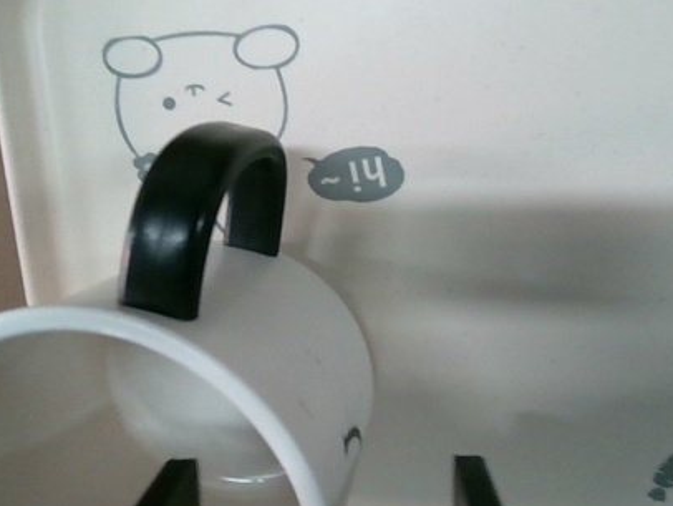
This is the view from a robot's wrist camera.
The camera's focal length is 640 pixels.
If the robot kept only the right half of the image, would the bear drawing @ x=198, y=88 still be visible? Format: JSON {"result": "no"}
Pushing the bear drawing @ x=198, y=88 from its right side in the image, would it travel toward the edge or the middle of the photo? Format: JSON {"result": "the edge"}
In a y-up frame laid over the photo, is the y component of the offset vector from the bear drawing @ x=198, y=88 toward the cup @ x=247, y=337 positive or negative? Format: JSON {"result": "negative"}
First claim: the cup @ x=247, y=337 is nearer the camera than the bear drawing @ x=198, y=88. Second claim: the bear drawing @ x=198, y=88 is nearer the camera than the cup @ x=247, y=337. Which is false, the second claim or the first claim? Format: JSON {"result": "the second claim"}
